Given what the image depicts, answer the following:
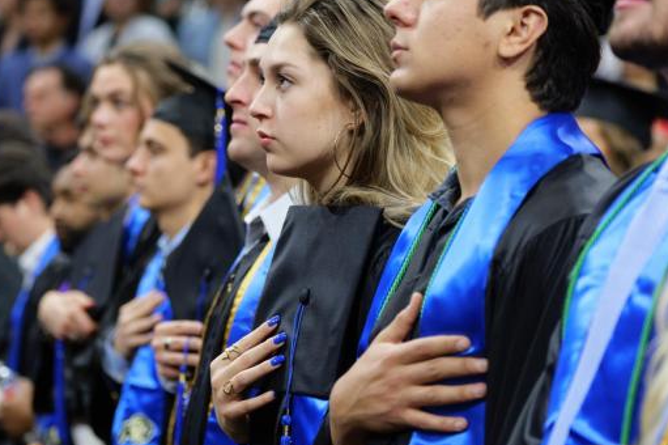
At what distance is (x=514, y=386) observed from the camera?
19.3 ft

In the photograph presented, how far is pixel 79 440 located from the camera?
1178cm

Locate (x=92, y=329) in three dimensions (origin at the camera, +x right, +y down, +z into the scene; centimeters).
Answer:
(-86, 38, 1133)

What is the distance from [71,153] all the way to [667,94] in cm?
443

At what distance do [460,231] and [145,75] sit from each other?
5372 millimetres

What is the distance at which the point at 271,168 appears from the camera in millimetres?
7965

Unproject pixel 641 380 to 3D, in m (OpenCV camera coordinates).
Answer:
(0.50, 0.26, 5.18)

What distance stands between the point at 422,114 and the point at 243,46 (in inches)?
65.8

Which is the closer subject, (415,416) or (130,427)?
(415,416)

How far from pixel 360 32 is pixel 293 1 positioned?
1.09 feet

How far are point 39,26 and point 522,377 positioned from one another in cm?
1545

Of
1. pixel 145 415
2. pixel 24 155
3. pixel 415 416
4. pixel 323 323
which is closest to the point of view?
pixel 415 416

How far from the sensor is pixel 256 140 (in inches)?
351

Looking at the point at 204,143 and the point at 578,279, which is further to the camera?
the point at 204,143

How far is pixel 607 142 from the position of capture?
11017mm

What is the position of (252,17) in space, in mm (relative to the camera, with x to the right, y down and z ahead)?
(-247, -624, 9725)

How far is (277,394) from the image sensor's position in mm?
7612

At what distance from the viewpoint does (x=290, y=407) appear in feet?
24.5

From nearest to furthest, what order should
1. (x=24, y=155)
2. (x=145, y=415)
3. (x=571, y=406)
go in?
(x=571, y=406) → (x=145, y=415) → (x=24, y=155)

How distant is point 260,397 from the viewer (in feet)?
24.9

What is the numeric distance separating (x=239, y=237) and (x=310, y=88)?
69.7 inches

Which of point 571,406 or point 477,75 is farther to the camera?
point 477,75

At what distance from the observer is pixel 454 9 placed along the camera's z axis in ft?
21.9
